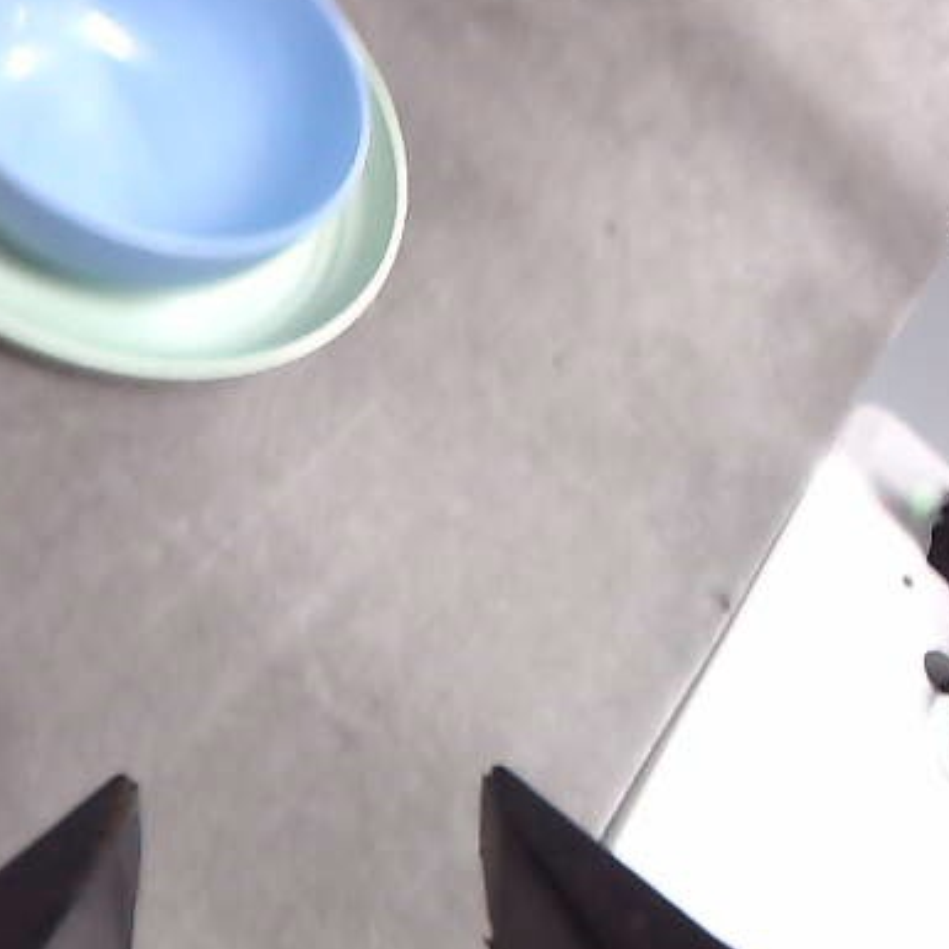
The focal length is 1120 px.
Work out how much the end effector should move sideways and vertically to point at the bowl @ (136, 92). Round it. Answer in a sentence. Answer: Move 6 cm left and 8 cm up to align with the bowl @ (136, 92).
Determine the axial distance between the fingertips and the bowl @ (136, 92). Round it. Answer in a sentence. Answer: I'd say 30 cm.
